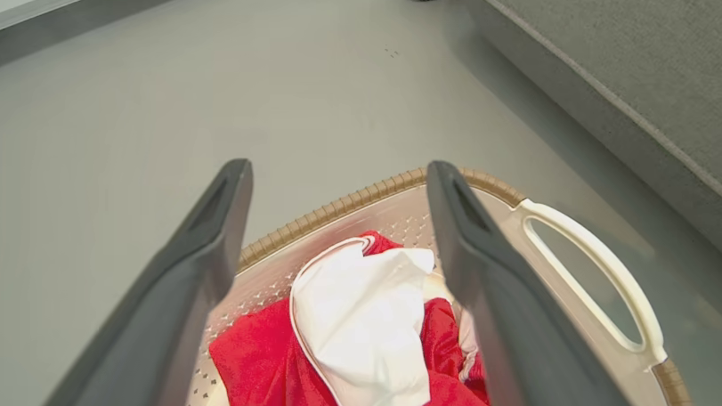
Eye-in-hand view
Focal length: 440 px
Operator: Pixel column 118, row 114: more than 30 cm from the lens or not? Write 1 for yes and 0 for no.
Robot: 1
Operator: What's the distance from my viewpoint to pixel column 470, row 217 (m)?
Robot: 0.091 m
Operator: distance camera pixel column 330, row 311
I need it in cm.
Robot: 26.2 cm
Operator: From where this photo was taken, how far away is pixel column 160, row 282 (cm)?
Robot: 6.9 cm
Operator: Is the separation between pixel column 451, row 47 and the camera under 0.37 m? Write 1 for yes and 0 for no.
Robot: 0
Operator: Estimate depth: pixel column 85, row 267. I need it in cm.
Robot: 40.2 cm
